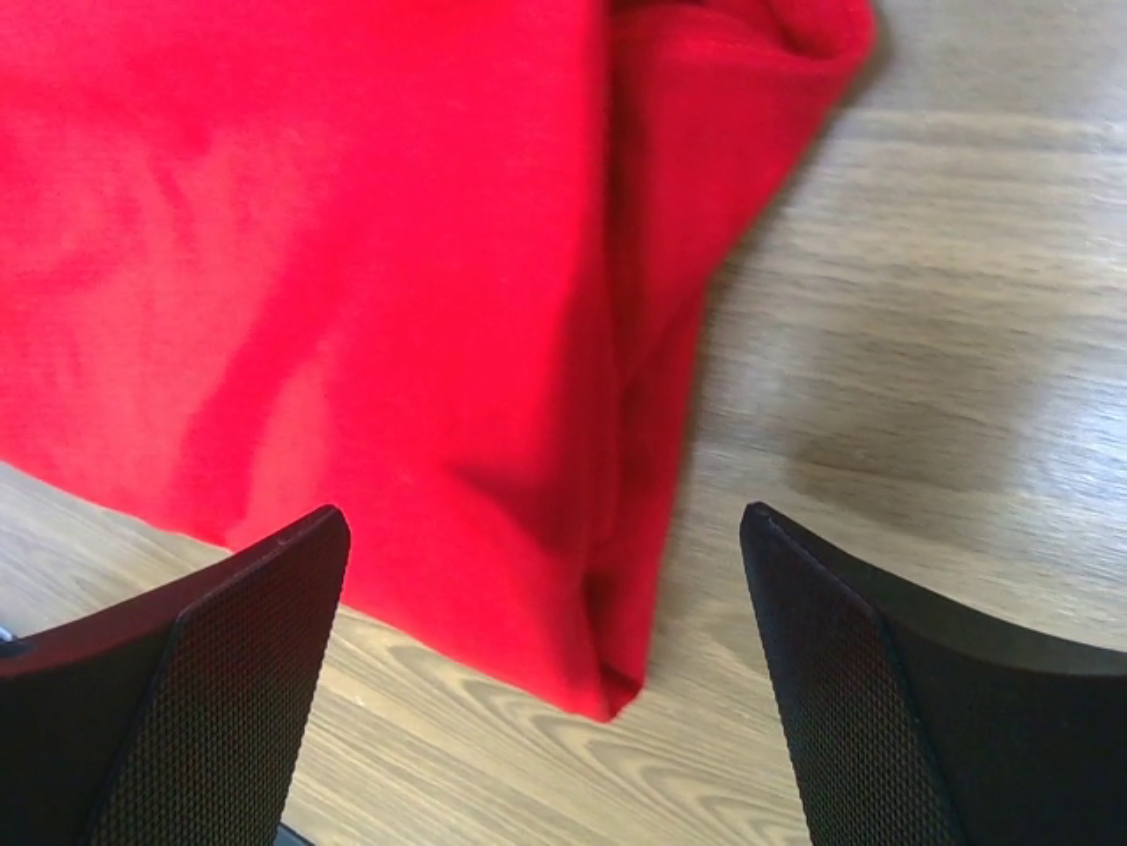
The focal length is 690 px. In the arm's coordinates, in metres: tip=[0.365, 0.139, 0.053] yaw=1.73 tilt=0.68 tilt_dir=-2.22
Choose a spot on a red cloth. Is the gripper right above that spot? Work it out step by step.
Red cloth: at (374, 256)
Spot straight below the gripper: (557, 503)
Error right in the image: about -0.047 m
Error up in the image: about 0.051 m
Image right, in the arm's axes = (cos(yaw), sin(yaw)) = (cos(1.73), sin(1.73)) = (-0.159, 0.987)
Image up, in the arm's axes = (-sin(yaw), cos(yaw)) = (-0.987, -0.159)
Move = error right * image right + error up * image up = -0.047 * (-0.159, 0.987) + 0.051 * (-0.987, -0.159) = (-0.043, -0.054) m
New position = tip + move = (0.365, 0.139) + (-0.043, -0.054) = (0.322, 0.085) m
Distance to move = sqrt((-0.043)^2 + (-0.054)^2) = 0.069 m
Lined up (within 0.02 m)? 0.069 >= 0.02, so no
